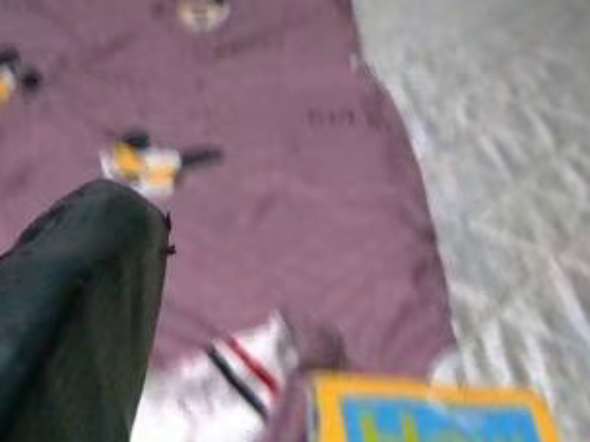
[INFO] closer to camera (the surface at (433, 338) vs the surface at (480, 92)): the surface at (433, 338)
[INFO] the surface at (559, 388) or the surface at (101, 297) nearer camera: the surface at (101, 297)
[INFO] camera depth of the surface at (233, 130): 0.879 m
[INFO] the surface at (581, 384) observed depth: 0.566 m
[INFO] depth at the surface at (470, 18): 1.235 m
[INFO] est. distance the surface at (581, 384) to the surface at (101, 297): 0.549 m
